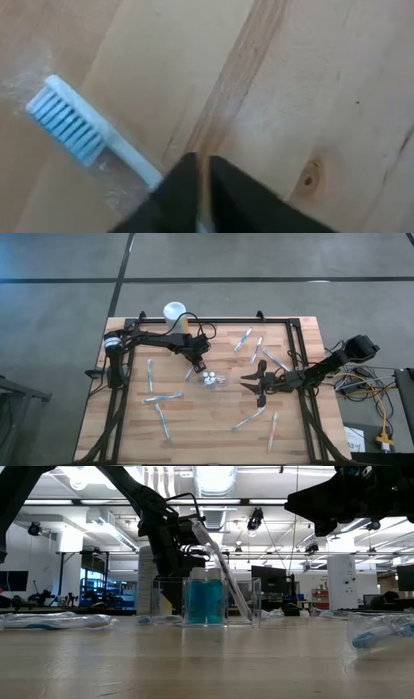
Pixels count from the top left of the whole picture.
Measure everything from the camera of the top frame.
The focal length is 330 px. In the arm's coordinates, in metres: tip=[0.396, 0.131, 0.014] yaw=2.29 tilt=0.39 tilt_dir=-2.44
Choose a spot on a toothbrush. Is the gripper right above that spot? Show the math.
Toothbrush: at (85, 131)
Spot straight below the gripper: (203, 168)
Error right in the picture ≈ -0.037 m
Error up in the picture ≈ 0.012 m
Picture right, in the arm's axes = (cos(yaw), sin(yaw)) = (cos(2.29), sin(2.29)) = (-0.659, 0.752)
Picture up, in the arm's axes = (-sin(yaw), cos(yaw)) = (-0.752, -0.659)
Move = error right * picture right + error up * picture up = -0.037 * (-0.659, 0.752) + 0.012 * (-0.752, -0.659) = (0.015, -0.036) m
Target = tip + move = (0.396, 0.131) + (0.015, -0.036) = (0.411, 0.095) m
Distance to move = sqrt(0.015^2 + (-0.036)^2) = 0.039 m
Lined up (within 0.02 m)? 0.039 >= 0.02, so no
